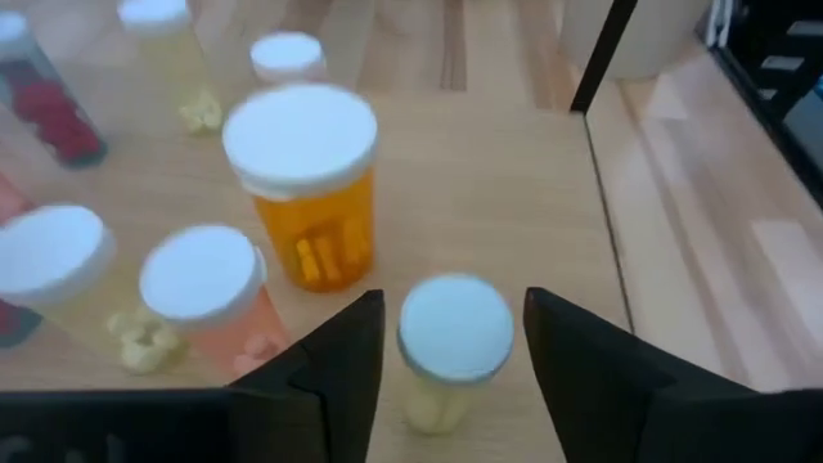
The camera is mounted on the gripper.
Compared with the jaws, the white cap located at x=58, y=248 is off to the left.
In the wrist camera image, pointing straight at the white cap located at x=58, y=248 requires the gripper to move up.
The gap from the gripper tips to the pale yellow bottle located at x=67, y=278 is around 93 millimeters.
